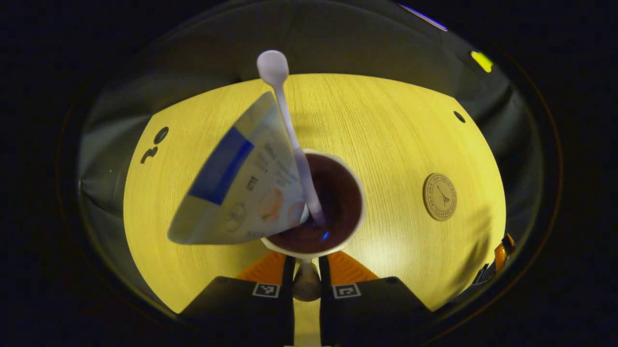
Between the surface at (414, 205) and the surface at (290, 98), the one closer to the camera is the surface at (414, 205).
The surface at (290, 98) and the round cork coaster at (440, 196) sit about 33.4 centimetres from each other.
When the surface at (413, 108) and the round cork coaster at (440, 196) are compared by distance to the camera, the closer is the round cork coaster at (440, 196).
When the surface at (324, 69) and the surface at (299, 134) are compared by distance to the camera, the closer is the surface at (299, 134).
A straight line from the surface at (299, 134) to the surface at (380, 137) would be 13.0 centimetres long.
